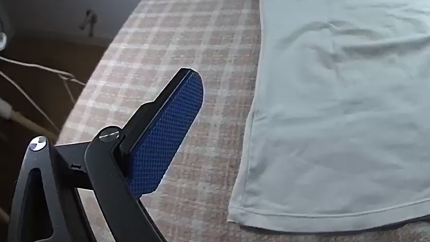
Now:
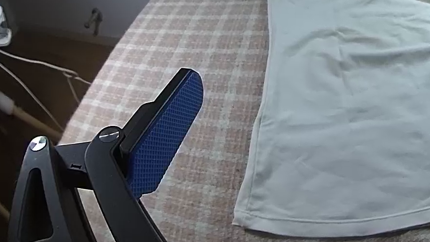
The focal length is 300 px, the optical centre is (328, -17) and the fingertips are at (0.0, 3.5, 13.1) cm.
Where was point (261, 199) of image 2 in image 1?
[255, 195]
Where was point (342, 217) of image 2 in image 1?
[338, 211]
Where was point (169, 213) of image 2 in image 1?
[165, 211]
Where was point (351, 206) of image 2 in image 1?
[347, 200]
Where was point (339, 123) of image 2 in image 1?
[333, 115]
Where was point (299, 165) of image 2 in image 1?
[293, 159]
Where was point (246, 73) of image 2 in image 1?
[239, 68]
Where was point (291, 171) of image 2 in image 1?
[285, 166]
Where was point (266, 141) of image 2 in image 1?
[260, 136]
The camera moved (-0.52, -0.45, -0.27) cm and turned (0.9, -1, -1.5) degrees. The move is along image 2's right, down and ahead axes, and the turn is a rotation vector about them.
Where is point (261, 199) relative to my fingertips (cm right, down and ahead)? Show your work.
In image 1: (255, 195)
Lens distortion: too large to triangulate
Estimated depth ≈ 21.0 cm
Right of the camera ≈ -5.9 cm
Down from the camera ≈ 19.0 cm
From the fingertips = (right, down, depth) - fingertips = (-5.9, 19.0, 21.0) - (0.0, 3.5, 13.1) = (-5.9, 15.5, 7.9) cm
Between the fingers? no
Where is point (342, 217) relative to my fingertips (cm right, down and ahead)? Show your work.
In image 1: (338, 211)
Lens distortion: too large to triangulate
Estimated depth ≈ 19.5 cm
Right of the camera ≈ 1.2 cm
Down from the camera ≈ 19.5 cm
From the fingertips = (right, down, depth) - fingertips = (1.2, 19.5, 19.5) - (0.0, 3.5, 13.1) = (1.2, 16.0, 6.4) cm
Between the fingers? no
